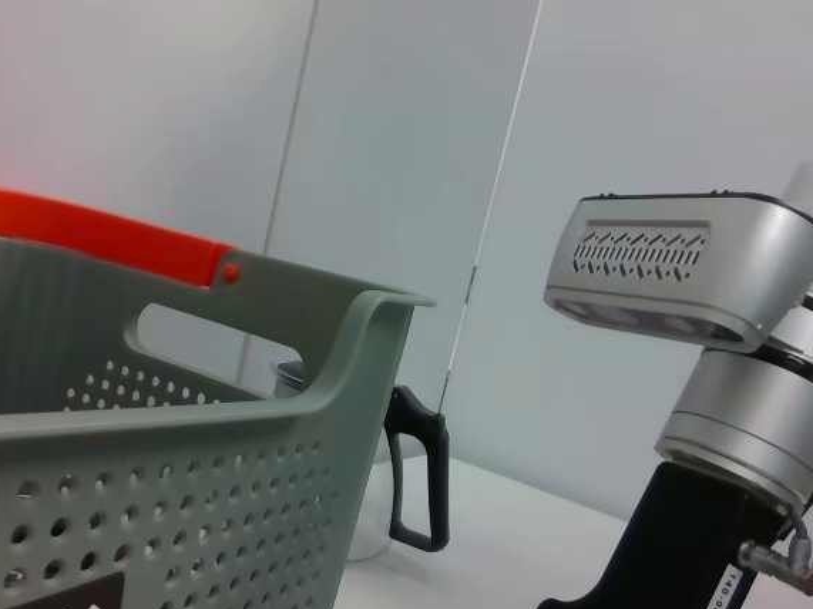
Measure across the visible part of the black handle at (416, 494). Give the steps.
True span: about 10.2 cm
Edge pixels: (415, 397), (418, 548)
Span in the image = sqrt((418 - 415)^2 + (548 - 397)^2) = 151 px
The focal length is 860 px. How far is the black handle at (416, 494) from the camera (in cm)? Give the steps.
Distance = focal length * true span / span in the image = 860 * 10.2 / 151 = 58.1 cm
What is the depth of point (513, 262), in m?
0.929
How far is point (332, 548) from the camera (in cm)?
31.8
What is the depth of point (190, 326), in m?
0.584
